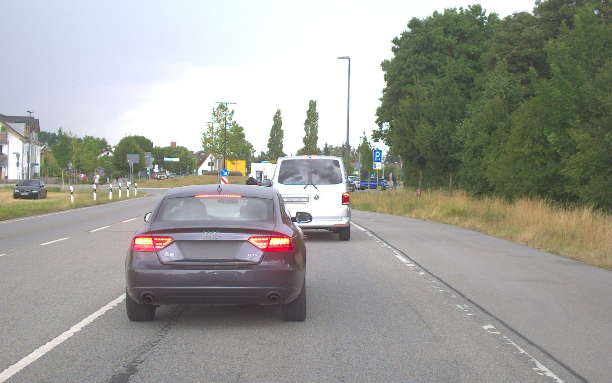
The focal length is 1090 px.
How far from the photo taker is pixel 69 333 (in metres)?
10.5

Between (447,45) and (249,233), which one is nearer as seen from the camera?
(249,233)

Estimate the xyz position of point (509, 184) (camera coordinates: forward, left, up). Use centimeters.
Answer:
(4279, -806, 12)

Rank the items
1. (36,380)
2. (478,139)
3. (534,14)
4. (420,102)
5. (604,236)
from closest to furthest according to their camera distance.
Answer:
(36,380) < (604,236) < (478,139) < (534,14) < (420,102)

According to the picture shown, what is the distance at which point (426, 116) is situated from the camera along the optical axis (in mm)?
65719

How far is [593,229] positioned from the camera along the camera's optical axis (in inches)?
1039

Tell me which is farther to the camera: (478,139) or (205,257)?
(478,139)

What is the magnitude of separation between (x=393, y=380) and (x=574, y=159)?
30377 mm

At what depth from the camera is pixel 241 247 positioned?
10237 mm

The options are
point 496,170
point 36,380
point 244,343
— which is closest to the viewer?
point 36,380

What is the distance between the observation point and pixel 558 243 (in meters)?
25.8

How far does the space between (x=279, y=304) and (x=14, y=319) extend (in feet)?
9.92

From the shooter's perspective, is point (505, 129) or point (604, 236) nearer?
point (604, 236)

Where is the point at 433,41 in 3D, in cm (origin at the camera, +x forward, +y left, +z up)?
(7906, -936, 1046)

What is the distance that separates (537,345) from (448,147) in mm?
49993

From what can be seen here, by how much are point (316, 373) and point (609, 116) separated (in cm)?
3274

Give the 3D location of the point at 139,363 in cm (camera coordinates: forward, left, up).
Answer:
(880, 133, -141)

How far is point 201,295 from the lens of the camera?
401 inches

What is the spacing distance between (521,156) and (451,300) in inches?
1209

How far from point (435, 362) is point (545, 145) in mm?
31649

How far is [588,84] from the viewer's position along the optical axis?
38000 millimetres

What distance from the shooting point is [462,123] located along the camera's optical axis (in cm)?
5923

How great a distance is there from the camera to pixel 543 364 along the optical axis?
8.88 m
